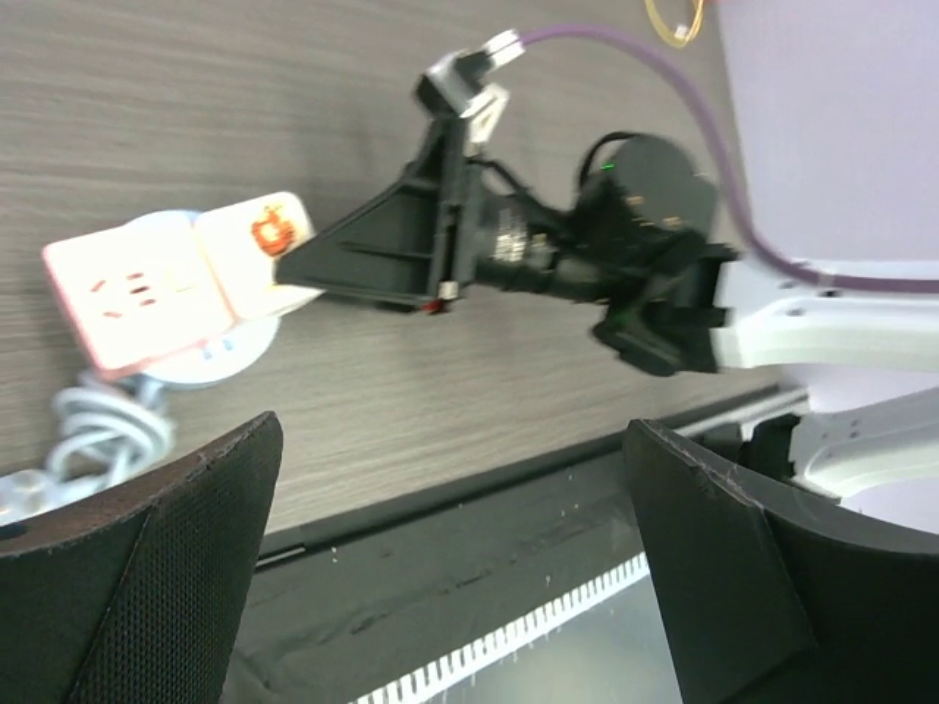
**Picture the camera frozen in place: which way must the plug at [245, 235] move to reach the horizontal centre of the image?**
Right

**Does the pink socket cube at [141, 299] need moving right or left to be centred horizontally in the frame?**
Right

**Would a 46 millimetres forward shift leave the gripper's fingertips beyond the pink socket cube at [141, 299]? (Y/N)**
N

